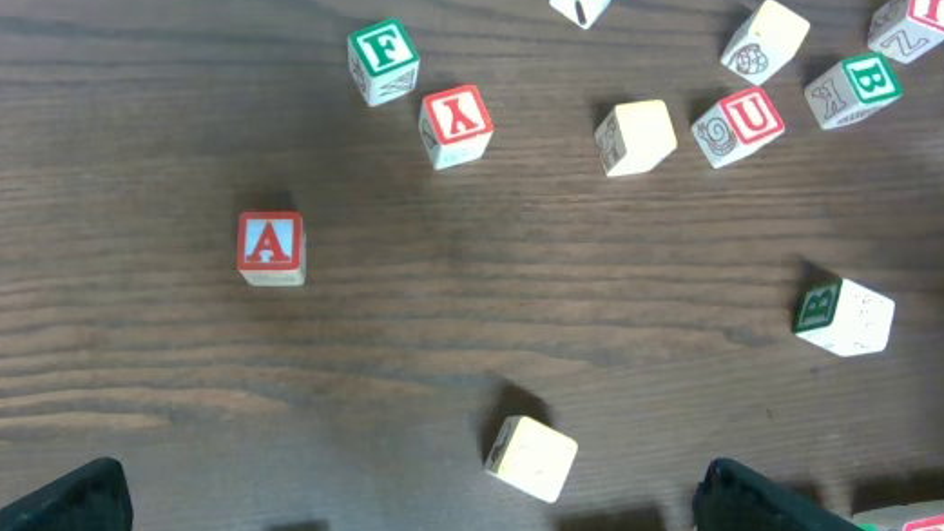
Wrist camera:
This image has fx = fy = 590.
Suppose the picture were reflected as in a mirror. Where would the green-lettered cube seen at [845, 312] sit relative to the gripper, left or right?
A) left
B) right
A) left
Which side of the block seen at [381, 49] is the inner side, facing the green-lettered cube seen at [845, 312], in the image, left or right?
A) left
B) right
B) right
